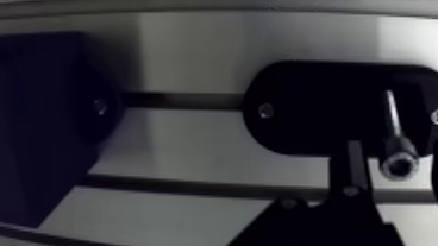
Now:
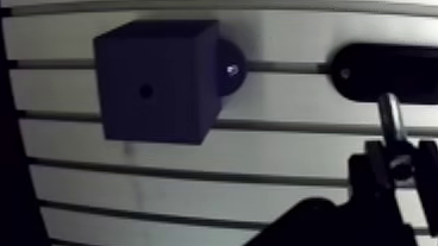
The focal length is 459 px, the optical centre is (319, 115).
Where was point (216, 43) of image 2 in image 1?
[74, 67]
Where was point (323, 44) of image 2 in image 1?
[234, 64]
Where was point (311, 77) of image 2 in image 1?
[216, 117]
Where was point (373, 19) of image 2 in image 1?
[311, 22]
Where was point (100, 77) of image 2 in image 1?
out of view
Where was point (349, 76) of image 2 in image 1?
[271, 116]
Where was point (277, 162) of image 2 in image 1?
[182, 235]
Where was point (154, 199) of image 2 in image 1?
out of view
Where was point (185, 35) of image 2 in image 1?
out of view
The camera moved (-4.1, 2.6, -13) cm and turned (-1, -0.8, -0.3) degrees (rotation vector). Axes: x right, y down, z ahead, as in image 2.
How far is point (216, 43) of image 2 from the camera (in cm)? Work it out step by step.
Same point in image 1: (74, 67)
Lens distortion: too large to triangulate
Depth ~ 33.0 cm
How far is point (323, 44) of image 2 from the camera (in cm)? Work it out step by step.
Same point in image 1: (234, 64)
Lens distortion: small
Without the rotation = (234, 64) rotated by (1, 0.8, 0.3) degrees = (241, 56)
Disparity in x = 241 - 323 = -82 px
Pixels from centre = 241 - 319 = -78 px
Depth = (focal length * move right - pixels from centre * move ahead) / disparity = (459 * (-4.1) - (-78) * (-13)) / (-82) = (-1881.9 - 1014) / (-82) = -2895.9 / (-82) = 35.3 cm
